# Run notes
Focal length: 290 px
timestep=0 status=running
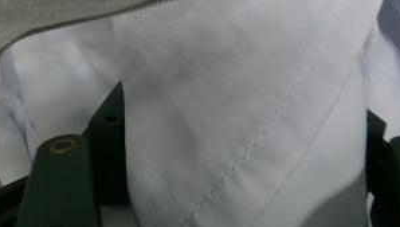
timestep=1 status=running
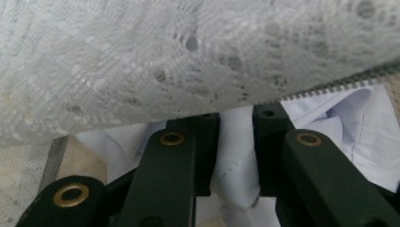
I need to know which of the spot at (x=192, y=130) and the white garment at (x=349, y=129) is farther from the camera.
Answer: white garment at (x=349, y=129)
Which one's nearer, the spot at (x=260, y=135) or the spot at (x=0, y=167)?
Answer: spot at (x=260, y=135)
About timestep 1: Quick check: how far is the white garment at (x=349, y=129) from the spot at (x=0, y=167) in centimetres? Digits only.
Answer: 15.7
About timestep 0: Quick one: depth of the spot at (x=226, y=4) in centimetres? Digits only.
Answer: 6.1
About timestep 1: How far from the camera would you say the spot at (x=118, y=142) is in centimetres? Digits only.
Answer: 10.4
